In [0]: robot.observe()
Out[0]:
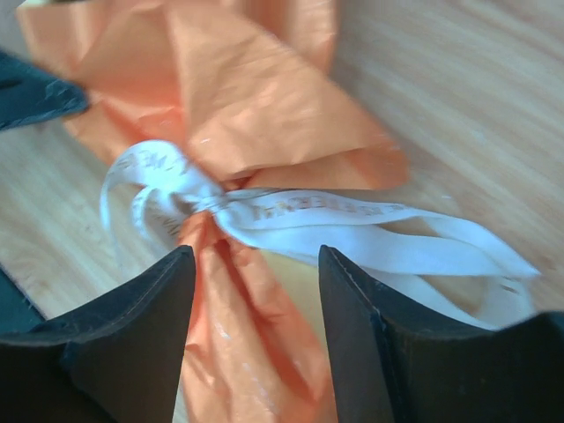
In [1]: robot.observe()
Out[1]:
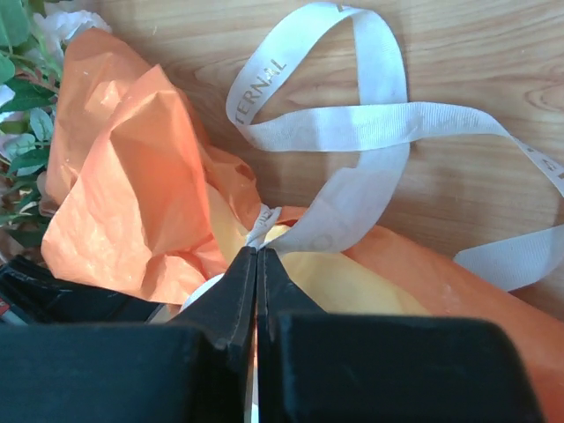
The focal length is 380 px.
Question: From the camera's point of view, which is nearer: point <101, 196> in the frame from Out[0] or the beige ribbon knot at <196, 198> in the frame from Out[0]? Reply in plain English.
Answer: Between point <101, 196> in the frame from Out[0] and the beige ribbon knot at <196, 198> in the frame from Out[0], the one more in the foreground is the beige ribbon knot at <196, 198> in the frame from Out[0].

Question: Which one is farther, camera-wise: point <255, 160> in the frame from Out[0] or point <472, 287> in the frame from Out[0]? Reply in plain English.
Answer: Depth comparison of point <255, 160> in the frame from Out[0] and point <472, 287> in the frame from Out[0]: the farther is point <472, 287> in the frame from Out[0].

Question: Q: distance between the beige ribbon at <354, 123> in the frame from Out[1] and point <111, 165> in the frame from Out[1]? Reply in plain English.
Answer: A straight line from the beige ribbon at <354, 123> in the frame from Out[1] to point <111, 165> in the frame from Out[1] would be 129 mm long.

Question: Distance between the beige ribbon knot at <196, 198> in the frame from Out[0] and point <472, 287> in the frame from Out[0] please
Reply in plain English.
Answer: A string stretched from the beige ribbon knot at <196, 198> in the frame from Out[0] to point <472, 287> in the frame from Out[0] would measure 165 mm.

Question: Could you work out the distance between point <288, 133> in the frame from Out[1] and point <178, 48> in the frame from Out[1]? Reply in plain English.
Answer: Straight-line distance, point <288, 133> in the frame from Out[1] to point <178, 48> in the frame from Out[1]: 121 mm.

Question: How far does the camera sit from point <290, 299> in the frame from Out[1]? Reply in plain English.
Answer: In camera coordinates, point <290, 299> in the frame from Out[1] has a depth of 91 mm.

